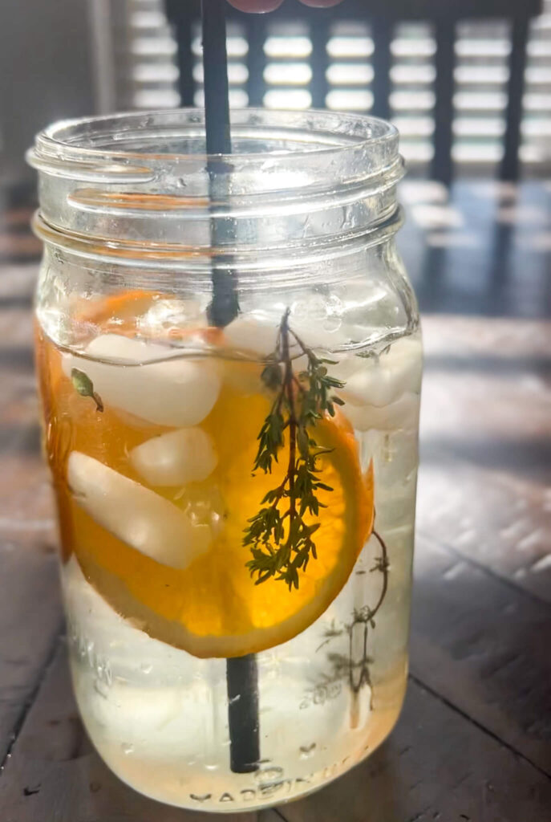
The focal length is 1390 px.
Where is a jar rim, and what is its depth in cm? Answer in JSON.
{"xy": [215, 191], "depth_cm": 30.8}
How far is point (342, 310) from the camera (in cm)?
33.0
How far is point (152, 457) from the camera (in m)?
0.32
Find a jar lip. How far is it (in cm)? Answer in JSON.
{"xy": [151, 121], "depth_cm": 38.2}
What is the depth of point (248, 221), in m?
0.31
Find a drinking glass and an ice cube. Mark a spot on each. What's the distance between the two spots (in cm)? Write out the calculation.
Drinking glass: pixel (231, 445), depth ≈ 31.4 cm
Ice cube: pixel (148, 380), depth ≈ 31.4 cm
Difference in the image plane ≈ 2.4 cm
Depth difference = 31.4 − 31.4 = 0.0 cm
Total distance = √(difference in the image plane² + depth difference²) = √(2.4² + 0.0²) = 2.4 cm
